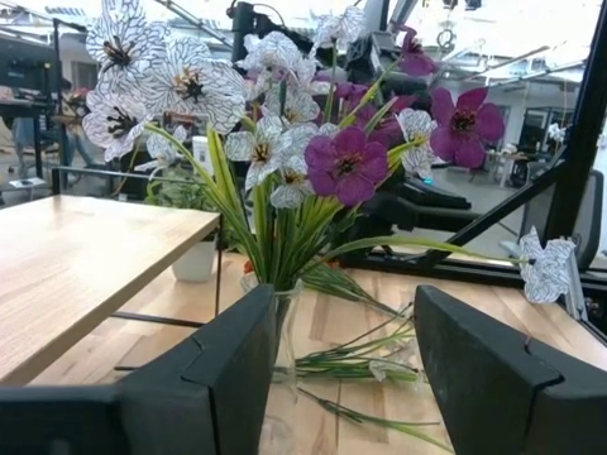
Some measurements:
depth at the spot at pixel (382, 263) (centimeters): 77
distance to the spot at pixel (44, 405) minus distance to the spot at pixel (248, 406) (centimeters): -4
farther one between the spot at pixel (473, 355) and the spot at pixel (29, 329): spot at pixel (29, 329)
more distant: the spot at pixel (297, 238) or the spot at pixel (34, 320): spot at pixel (297, 238)
